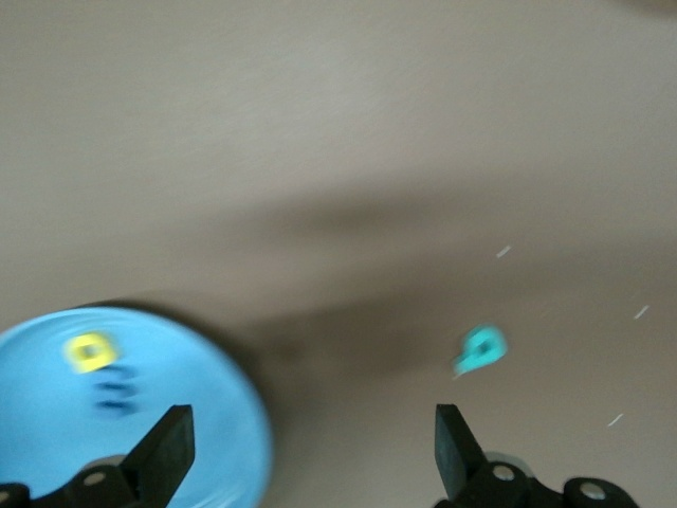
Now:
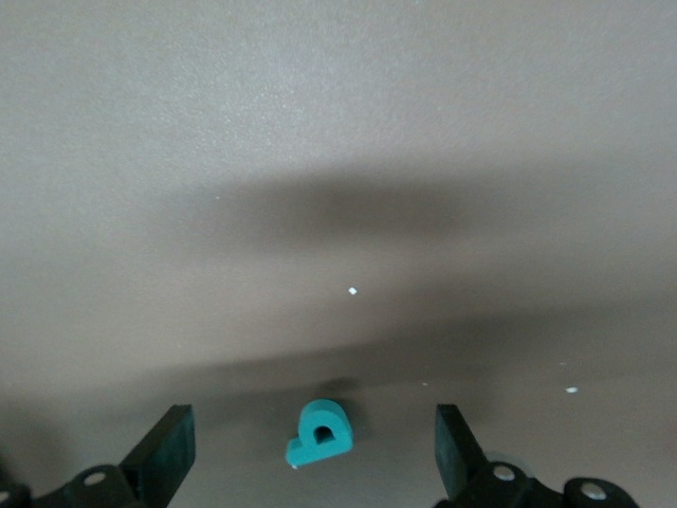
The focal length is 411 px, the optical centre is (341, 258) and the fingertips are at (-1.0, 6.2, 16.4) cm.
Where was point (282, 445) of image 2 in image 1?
[447, 361]
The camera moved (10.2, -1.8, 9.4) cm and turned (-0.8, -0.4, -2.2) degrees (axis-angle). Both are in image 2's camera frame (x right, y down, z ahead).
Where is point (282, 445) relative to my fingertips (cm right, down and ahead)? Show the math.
Same point in image 1: (447, 361)
Lens distortion: small
Without the rotation = (447, 361) rotated by (0.8, 0.4, 2.2) degrees = (446, 359)
Shift in x = 446 − 282 = 164 px
Pixels from centre = 446 − 341 = 105 px
Depth = (focal length × move right − pixels from centre × move ahead) / shift = (411 × 10.2 − 105 × 9.4) / 164 = (4192.2 − 987) / 164 = 3205.2 / 164 = 19.5 cm
Right of the camera = (x − centre x) × depth / focal length = (282 − 341) × 19.5 / 411 = -2.8 cm
Down from the camera = (y − centre y) × depth / focal length = (445 − 258) × 19.5 / 411 = 8.9 cm
Offset = (right, down, depth) − fingertips = (-2.8, 8.9, 19.5) − (-1.0, 6.2, 16.4) = (-1.8, 2.7, 3.1) cm
Would closing now pinch that exact spot? no
